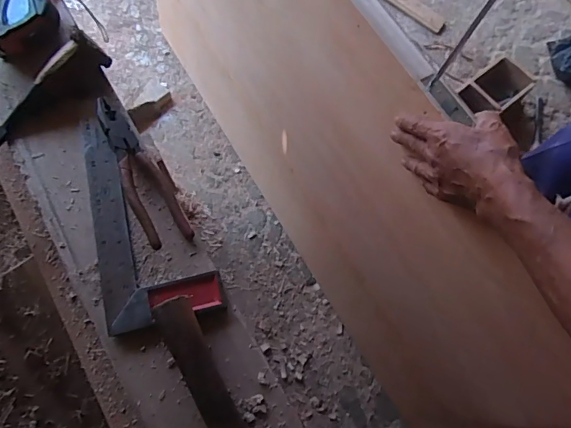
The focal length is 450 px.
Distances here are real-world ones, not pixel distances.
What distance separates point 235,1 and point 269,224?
0.586 metres

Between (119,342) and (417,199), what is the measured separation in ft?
1.339

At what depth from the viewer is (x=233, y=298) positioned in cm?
116.1

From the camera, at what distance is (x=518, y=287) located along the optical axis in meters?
0.515

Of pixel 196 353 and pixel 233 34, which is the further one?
pixel 233 34

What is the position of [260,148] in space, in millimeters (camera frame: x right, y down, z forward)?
(-59, -154, 1068)

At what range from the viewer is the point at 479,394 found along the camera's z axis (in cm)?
69.1

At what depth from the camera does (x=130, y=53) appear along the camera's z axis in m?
1.386

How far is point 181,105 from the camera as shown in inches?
52.40

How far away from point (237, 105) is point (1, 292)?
636 mm

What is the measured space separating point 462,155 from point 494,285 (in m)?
0.189

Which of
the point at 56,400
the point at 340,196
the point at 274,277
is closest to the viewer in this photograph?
the point at 56,400

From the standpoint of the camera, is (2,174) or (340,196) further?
(340,196)

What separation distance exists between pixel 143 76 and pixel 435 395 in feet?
3.800

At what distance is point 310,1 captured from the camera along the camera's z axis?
0.623 metres

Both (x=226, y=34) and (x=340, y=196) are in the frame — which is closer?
(x=340, y=196)

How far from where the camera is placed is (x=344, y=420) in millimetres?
1082

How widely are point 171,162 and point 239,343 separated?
889 millimetres

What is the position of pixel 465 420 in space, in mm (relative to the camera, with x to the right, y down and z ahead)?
(310, 356, 782)

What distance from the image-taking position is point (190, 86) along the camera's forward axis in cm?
135.5

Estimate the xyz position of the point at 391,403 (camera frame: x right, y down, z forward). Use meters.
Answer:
(0.257, 0.458, 1.096)

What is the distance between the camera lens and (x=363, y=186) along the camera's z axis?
0.745 meters

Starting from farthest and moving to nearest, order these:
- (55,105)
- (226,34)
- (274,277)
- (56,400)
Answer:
(274,277) > (226,34) > (56,400) > (55,105)
